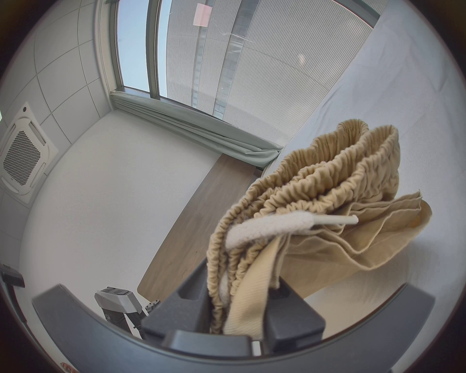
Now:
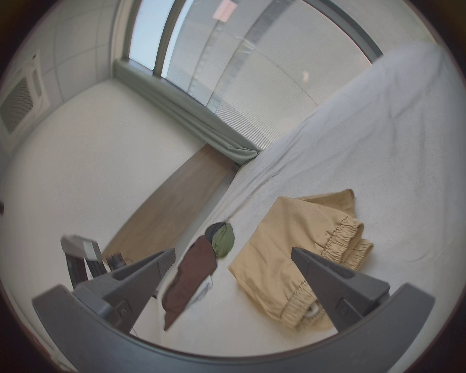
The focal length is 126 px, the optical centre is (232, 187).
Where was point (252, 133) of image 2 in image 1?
[268, 132]
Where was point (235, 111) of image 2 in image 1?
[244, 113]
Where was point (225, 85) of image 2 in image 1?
[226, 88]
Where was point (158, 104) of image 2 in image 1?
[163, 126]
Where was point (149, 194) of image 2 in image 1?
[174, 219]
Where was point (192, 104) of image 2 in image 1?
[198, 117]
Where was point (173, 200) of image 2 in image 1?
[200, 221]
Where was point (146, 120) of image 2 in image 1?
[156, 144]
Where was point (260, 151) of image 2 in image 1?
[280, 149]
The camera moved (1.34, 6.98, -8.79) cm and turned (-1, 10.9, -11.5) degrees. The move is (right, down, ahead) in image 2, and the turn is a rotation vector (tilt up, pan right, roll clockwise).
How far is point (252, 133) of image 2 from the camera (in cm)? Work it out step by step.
Same point in image 1: (268, 132)
Lens distortion: small
With the camera's turn undone = (268, 132) rotated by (1, -10.9, 11.5) degrees = (253, 137)
Shift in y = 137 - 133 = 4 px, too small to triangulate
Estimated depth ≈ 124.8 cm
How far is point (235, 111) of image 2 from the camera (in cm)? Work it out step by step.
Same point in image 1: (244, 113)
Lens distortion: too large to triangulate
Estimated depth ≈ 116.5 cm
